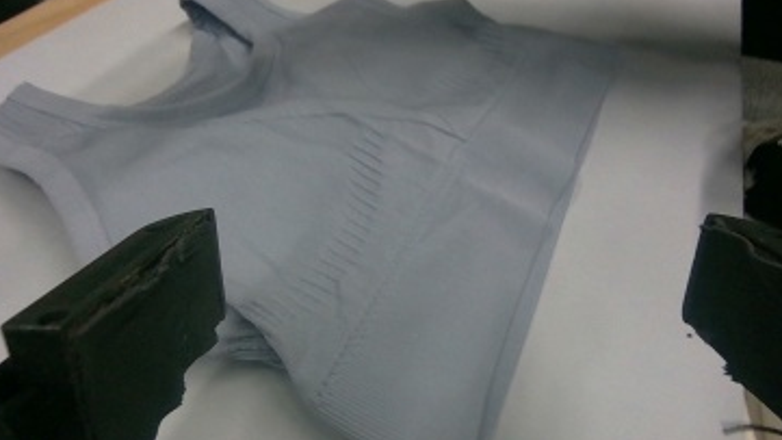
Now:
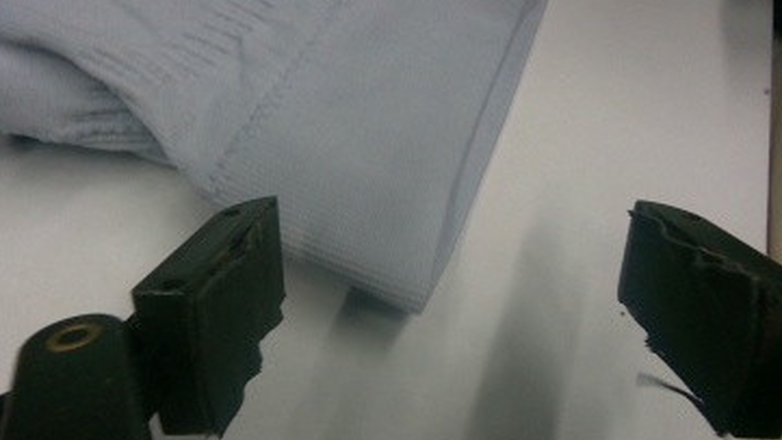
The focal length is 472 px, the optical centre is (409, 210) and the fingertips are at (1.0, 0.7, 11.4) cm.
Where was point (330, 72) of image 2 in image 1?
[398, 305]
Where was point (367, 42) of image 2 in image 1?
[424, 277]
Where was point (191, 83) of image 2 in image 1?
[306, 319]
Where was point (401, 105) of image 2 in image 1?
[449, 327]
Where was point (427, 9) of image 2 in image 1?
[468, 246]
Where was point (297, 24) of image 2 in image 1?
[376, 268]
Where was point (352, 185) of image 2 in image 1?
[413, 398]
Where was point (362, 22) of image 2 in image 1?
[421, 262]
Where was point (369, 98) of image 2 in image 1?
[425, 324]
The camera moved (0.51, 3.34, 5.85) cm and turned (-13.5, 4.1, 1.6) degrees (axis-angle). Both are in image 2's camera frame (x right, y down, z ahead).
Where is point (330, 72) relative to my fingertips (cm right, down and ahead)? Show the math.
In image 1: (398, 305)
Lens distortion: small
Corrected for the turn = (398, 305) rotated by (13.5, -4.1, -1.6) degrees = (366, 193)
Shift in y = 193 − 72 = 121 px
Pixels from centre = 193 − 210 = -17 px
Depth = (focal length × move down − pixels from centre × move ahead) ÷ shift = (472 × 3.34 − (-17) × 5.85) ÷ 121 = (1576.48 − (-99.45)) ÷ 121 = 1675.93 ÷ 121 = 13.9 cm
Right of the camera = (x − centre x) × depth ÷ focal length = (330 − 409) × 13.9 ÷ 472 = -2.3 cm
Down from the camera = (y − centre y) × depth ÷ focal length = (72 − 210) × 13.9 ÷ 472 = -4.1 cm
Offset = (right, down, depth) − fingertips = (-2.3, -4.1, 13.9) − (1.0, 0.7, 11.4) = (-3.3, -4.8, 2.5) cm
Is that point where the fingertips would close? no
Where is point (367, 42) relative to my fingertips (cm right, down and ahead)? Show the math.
In image 1: (424, 277)
Lens distortion: small
Corrected for the turn = (424, 277) rotated by (13.5, -4.1, -1.6) degrees = (390, 165)
Shift in y = 165 − 42 = 123 px
Pixels from centre = 165 − 210 = -45 px
Depth = (focal length × move down − pixels from centre × move ahead) ÷ shift = (472 × 3.34 − (-45) × 5.85) ÷ 123 = (1576.48 − (-263.25)) ÷ 123 = 1839.73 ÷ 123 = 15.0 cm
Right of the camera = (x − centre x) × depth ÷ focal length = (367 − 409) × 15.0 ÷ 472 = -1.3 cm
Down from the camera = (y − centre y) × depth ÷ focal length = (42 − 210) × 15.0 ÷ 472 = -5.3 cm
Offset = (right, down, depth) − fingertips = (-1.3, -5.3, 15.0) − (1.0, 0.7, 11.4) = (-2.3, -6.0, 3.6) cm
Is that point where the fingertips would close? no
